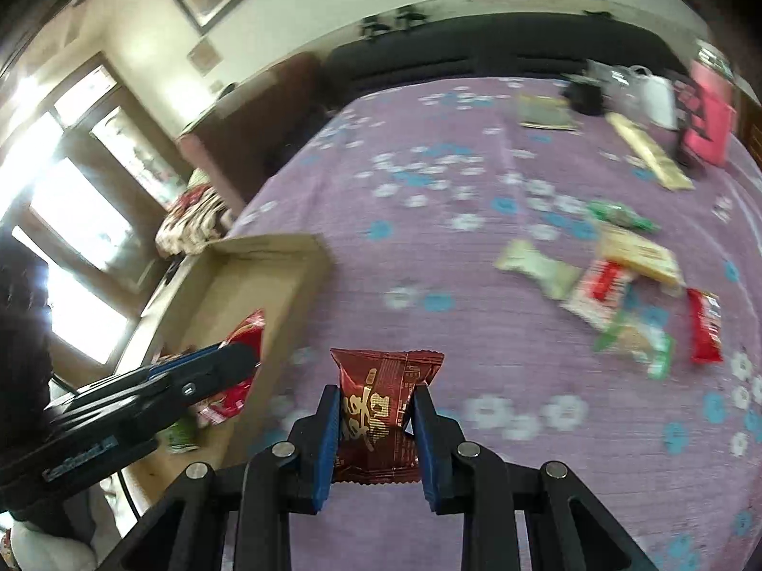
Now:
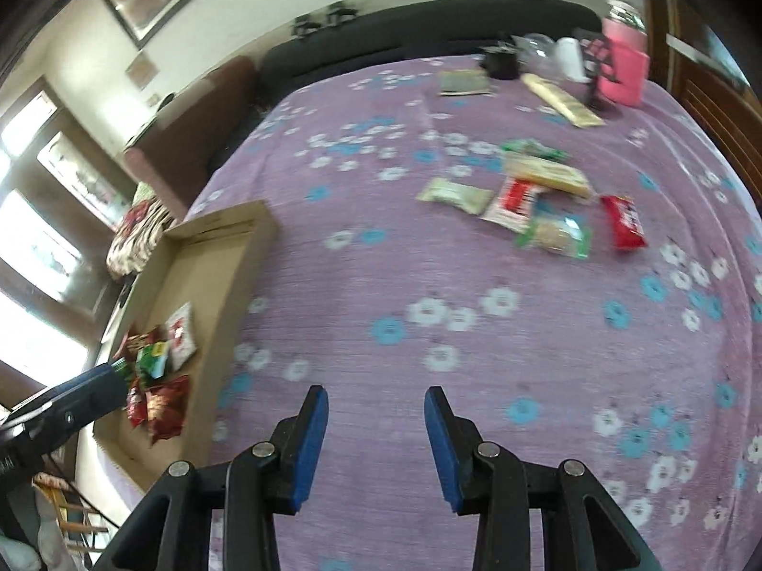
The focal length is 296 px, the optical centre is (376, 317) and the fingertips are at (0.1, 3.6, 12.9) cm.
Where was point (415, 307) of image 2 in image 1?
[475, 403]
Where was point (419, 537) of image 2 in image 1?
out of view
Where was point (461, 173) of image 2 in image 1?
[544, 236]
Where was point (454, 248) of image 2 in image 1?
[527, 337]
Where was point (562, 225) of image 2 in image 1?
[648, 332]
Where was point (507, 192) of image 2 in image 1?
[596, 276]
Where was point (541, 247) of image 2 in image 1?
[621, 352]
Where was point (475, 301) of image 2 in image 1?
[539, 407]
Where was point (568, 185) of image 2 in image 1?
[658, 274]
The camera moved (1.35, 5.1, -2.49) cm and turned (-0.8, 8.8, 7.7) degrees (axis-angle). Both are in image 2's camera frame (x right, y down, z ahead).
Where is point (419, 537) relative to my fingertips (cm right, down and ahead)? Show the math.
In image 1: out of view, so can't triangulate
Estimated depth ≈ 13.4 cm
Right of the camera ≈ 2.5 cm
Down from the camera ≈ 12.7 cm
Offset = (right, down, depth) - fingertips = (2.5, 12.7, 13.4) - (0.1, 3.6, 12.9) = (2.4, 9.1, 0.5) cm
Would the fingertips close on that exact spot? no
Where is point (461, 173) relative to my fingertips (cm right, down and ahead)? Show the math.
In image 1: (544, 236)
Lens distortion: too large to triangulate
Estimated depth ≈ 24.8 cm
Right of the camera ≈ 8.1 cm
Down from the camera ≈ -13.6 cm
Offset = (right, down, depth) - fingertips = (8.1, -13.6, 24.8) - (0.1, 3.6, 12.9) = (8.0, -17.2, 11.9) cm
Would the fingertips close on that exact spot? no
